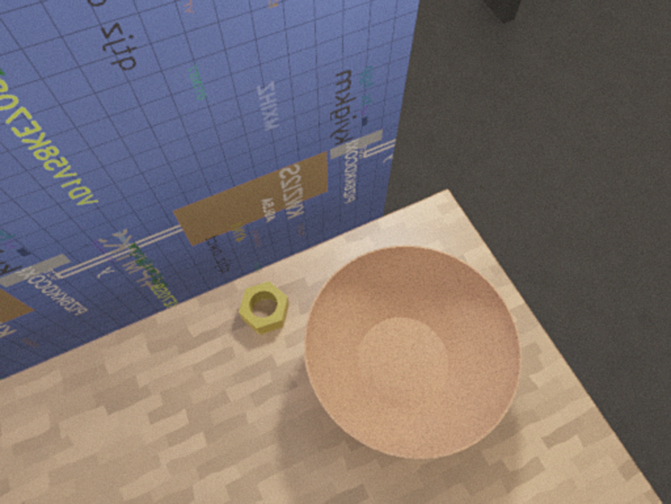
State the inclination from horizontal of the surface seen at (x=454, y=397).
44°
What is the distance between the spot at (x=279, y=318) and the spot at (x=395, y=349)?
104 mm
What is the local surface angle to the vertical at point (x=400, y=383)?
90°
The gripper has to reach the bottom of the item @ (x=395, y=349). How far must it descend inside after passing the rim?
59 mm
